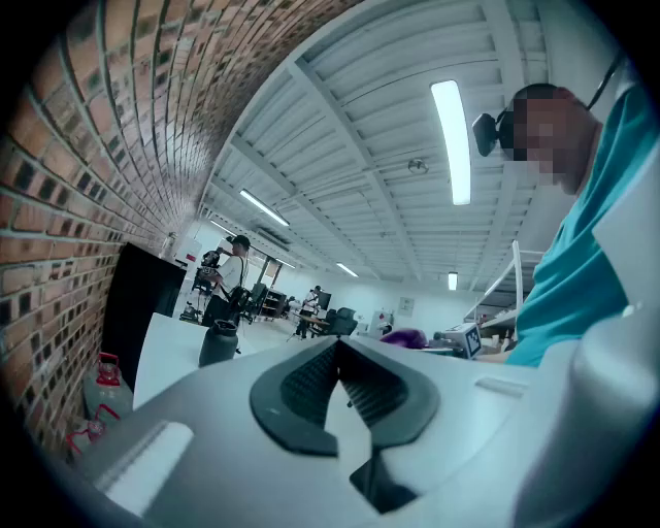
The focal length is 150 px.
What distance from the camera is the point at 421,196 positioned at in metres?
1.992

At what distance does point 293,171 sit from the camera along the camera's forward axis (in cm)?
228.7

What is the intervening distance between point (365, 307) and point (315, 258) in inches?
87.83

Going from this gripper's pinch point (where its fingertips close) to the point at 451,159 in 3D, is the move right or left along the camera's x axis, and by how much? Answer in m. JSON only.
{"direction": "right", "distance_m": 0.964}

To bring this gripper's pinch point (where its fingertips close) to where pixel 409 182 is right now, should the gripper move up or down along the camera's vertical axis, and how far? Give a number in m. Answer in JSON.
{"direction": "up", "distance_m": 1.106}

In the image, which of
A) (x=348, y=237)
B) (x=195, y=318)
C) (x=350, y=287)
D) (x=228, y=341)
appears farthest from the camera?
(x=350, y=287)

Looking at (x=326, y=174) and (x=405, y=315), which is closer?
(x=326, y=174)

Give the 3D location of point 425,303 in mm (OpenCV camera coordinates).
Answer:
(2716, 1265, 4099)

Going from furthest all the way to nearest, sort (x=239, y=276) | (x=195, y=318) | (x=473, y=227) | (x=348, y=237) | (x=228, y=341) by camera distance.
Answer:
(x=348, y=237), (x=473, y=227), (x=195, y=318), (x=239, y=276), (x=228, y=341)

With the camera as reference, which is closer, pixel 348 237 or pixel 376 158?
pixel 376 158

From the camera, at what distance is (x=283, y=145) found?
183.5cm

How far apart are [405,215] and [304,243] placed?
9.821 feet

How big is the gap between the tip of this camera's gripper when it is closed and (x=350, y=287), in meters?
4.945

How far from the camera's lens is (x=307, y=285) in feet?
16.264

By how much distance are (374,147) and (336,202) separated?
1.275 metres

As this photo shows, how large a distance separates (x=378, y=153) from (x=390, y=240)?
2.112m

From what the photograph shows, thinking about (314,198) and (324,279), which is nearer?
(314,198)

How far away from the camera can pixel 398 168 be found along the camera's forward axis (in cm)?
171.5

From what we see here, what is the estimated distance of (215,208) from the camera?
3.997 metres

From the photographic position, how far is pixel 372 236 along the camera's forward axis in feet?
11.414

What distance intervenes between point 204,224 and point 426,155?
6016mm

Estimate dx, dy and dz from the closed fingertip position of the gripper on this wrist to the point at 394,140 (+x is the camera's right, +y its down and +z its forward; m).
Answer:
(0.668, -1.364, 1.286)

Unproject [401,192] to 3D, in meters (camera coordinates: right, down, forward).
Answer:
(1.004, -0.993, 2.059)

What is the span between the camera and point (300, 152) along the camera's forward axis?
1.889m

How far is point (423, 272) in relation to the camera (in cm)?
445.1

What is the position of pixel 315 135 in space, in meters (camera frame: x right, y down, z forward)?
(-0.211, -1.520, 1.597)

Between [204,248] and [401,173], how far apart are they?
568.7cm
